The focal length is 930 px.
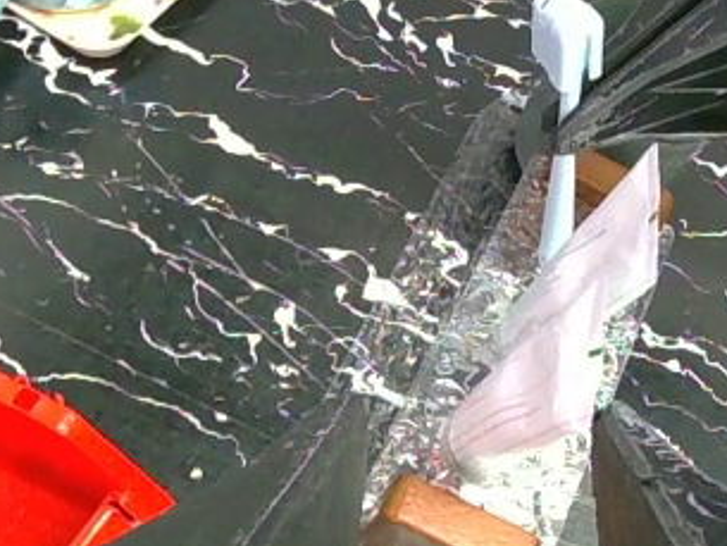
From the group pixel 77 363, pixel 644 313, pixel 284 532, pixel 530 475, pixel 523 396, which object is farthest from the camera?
pixel 644 313

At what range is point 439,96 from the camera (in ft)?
1.689

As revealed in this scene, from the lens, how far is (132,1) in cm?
50.4

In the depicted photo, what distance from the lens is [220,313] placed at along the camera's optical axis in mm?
444

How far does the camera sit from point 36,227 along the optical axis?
44.9 cm

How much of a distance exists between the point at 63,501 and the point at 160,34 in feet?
0.802

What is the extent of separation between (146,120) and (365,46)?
0.413ft

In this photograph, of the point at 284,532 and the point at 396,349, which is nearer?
the point at 284,532

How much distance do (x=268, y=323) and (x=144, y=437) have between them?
75 mm

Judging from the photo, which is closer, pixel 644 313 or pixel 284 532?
pixel 284 532

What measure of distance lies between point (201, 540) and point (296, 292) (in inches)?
14.36

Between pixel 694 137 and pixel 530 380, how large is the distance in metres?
0.111

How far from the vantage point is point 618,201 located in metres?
0.304

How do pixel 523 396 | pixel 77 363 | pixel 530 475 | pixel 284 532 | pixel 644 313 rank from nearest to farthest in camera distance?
1. pixel 284 532
2. pixel 523 396
3. pixel 530 475
4. pixel 77 363
5. pixel 644 313

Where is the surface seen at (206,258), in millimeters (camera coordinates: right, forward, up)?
(-73, 454, 7)

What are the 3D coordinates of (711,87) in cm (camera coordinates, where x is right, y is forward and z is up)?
(11.7, 30.2, 6.3)

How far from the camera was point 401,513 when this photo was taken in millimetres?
333

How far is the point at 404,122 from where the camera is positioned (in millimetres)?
504

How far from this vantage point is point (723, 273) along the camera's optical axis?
0.496 metres

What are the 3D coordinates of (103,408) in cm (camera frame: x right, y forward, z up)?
(-11.1, 41.8, -5.9)

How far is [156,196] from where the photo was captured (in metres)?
0.464

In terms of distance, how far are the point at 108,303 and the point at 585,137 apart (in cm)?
23.5

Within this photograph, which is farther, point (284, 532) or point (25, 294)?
point (25, 294)
